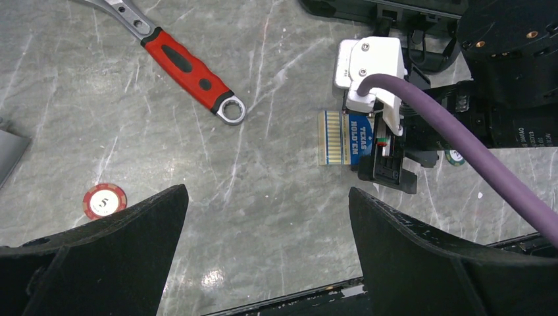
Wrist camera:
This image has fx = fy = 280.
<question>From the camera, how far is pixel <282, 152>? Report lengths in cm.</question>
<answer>34.4cm</answer>
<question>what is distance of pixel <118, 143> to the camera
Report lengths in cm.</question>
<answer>29.8cm</answer>
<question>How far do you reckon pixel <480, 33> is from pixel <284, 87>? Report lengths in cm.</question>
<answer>22.2cm</answer>
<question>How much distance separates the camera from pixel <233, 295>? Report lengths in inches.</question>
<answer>12.4in</answer>
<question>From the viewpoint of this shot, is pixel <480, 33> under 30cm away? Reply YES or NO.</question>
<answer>YES</answer>
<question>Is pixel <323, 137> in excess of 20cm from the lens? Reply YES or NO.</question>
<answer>YES</answer>
